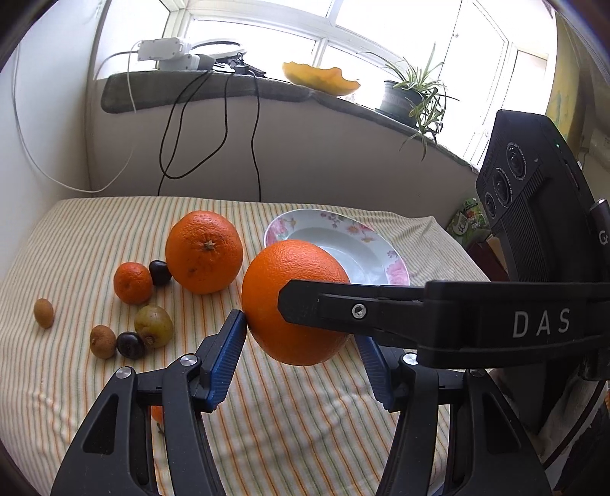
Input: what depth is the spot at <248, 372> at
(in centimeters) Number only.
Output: 16.4
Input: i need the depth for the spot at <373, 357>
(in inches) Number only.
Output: 3.3
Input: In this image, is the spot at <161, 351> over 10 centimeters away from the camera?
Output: Yes.
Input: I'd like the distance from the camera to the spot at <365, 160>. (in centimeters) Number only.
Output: 53.4
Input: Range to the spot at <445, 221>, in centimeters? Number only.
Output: 81.5
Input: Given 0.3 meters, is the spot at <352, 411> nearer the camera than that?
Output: Yes.
